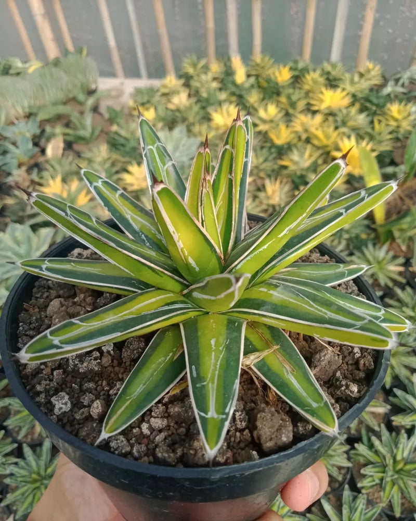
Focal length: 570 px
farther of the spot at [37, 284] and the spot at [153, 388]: The spot at [37, 284].
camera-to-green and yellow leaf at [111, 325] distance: 21.4cm.
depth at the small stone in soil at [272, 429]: 21.7cm.
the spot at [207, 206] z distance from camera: 22.5cm.
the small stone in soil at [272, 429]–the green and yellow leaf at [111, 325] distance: 7.3cm.
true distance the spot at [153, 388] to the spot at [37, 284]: 9.9cm.
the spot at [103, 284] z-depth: 23.7cm.
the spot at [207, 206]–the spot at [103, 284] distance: 5.4cm.
